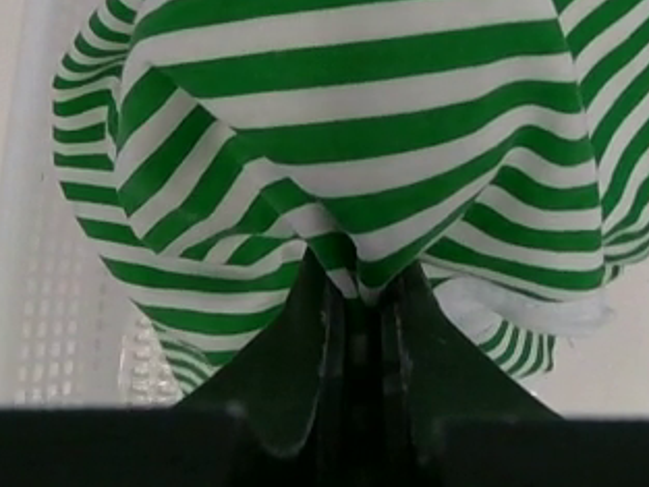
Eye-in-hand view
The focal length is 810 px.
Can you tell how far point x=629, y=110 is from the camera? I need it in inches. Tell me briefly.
Point x=629, y=110 lies at roughly 5.8 in from the camera.
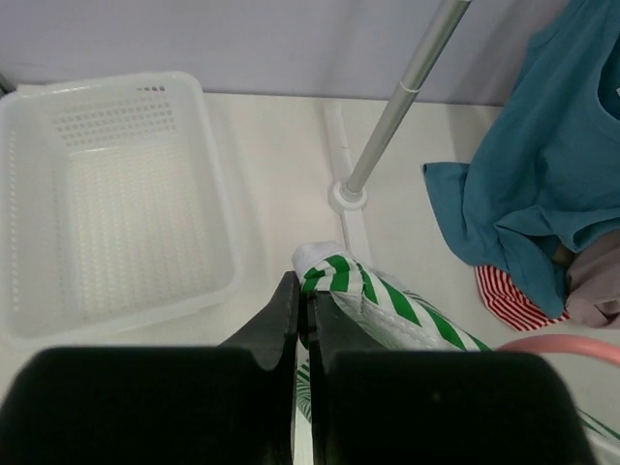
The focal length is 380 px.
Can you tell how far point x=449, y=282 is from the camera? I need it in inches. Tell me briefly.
Point x=449, y=282 lies at roughly 22.6 in from the camera.
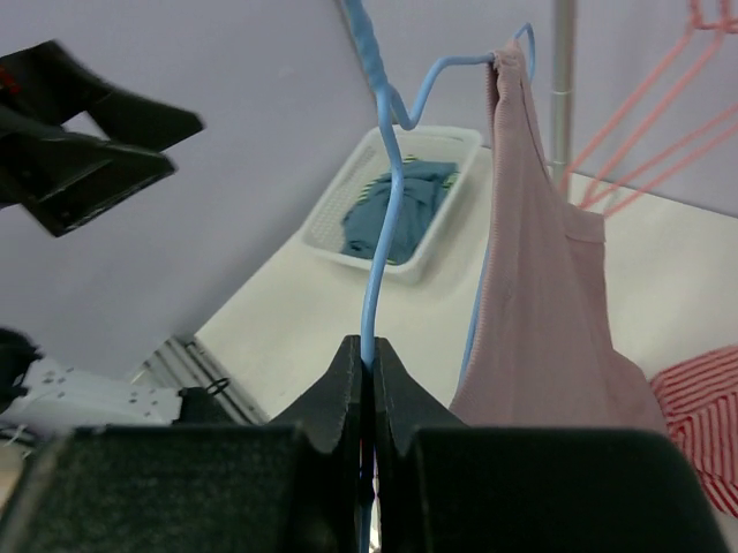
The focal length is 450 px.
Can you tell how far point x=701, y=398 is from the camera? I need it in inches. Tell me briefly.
Point x=701, y=398 lies at roughly 22.3 in from the camera.
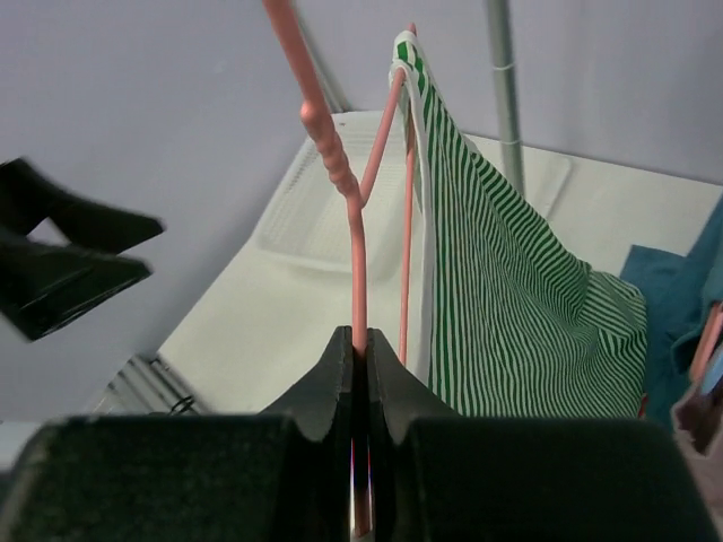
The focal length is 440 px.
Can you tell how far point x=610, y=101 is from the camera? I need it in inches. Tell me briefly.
Point x=610, y=101 lies at roughly 24.9 in from the camera.
